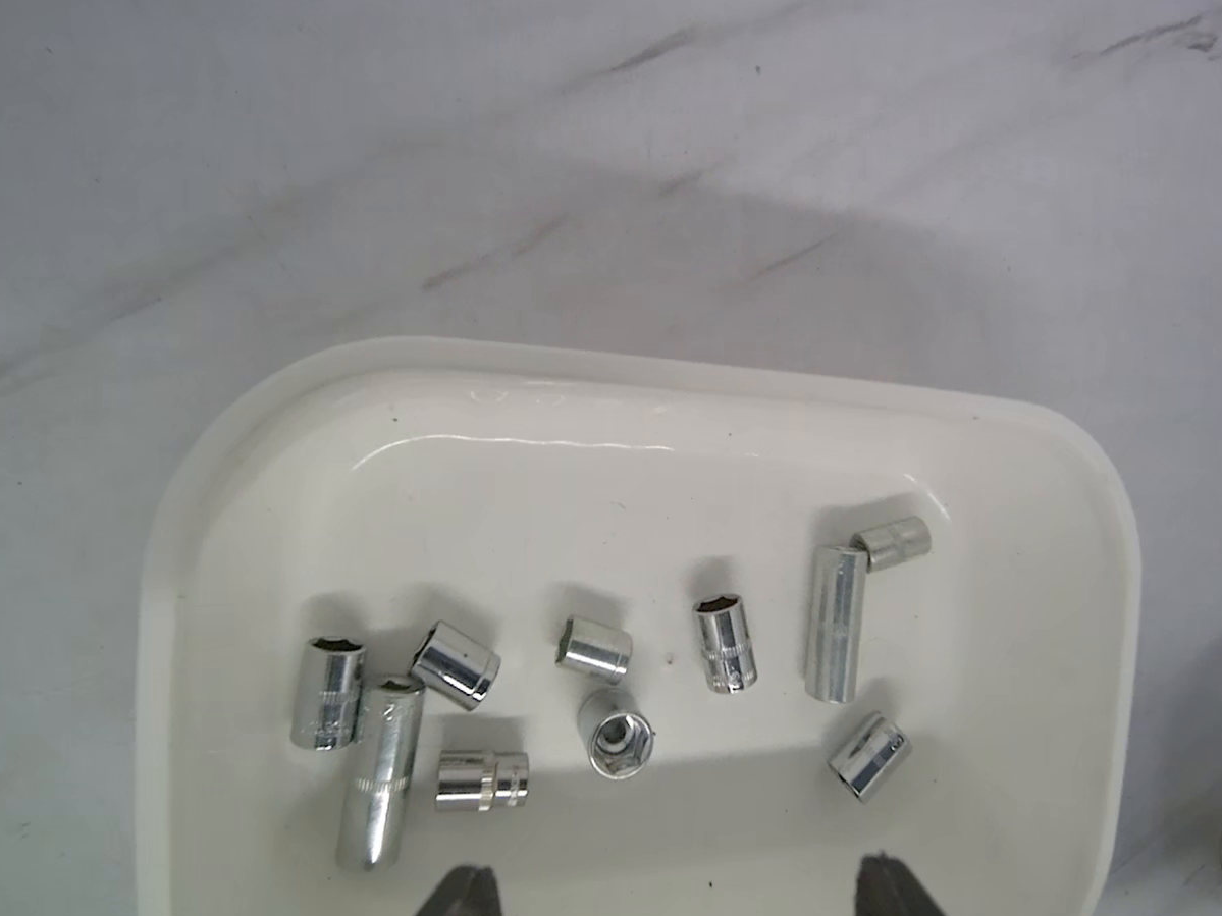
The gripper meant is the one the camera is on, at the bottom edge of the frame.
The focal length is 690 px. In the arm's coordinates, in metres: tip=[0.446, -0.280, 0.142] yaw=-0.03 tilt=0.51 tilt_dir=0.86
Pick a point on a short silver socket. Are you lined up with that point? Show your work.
Short silver socket: pixel (595, 647)
Spot straight below the gripper: (519, 645)
Error right in the picture ≈ 0.023 m
Error up in the picture ≈ -0.002 m
Picture right, in the arm's axes = (cos(yaw), sin(yaw)) = (cos(-0.03), sin(-0.03)) = (1.000, -0.030)
Picture up, in the arm's axes = (-sin(yaw), cos(yaw)) = (0.030, 1.000)
Move = error right × picture right + error up × picture up = 0.023 × (1.000, -0.030) + (-0.002) × (0.030, 1.000) = (0.023, -0.003) m
Target = tip + move = (0.446, -0.280) + (0.023, -0.003) = (0.469, -0.283) m
Distance to move = √(0.023² + (-0.003)²) = 0.023 m
Lined up (within 0.02 m)? 0.023 ≥ 0.02, so no
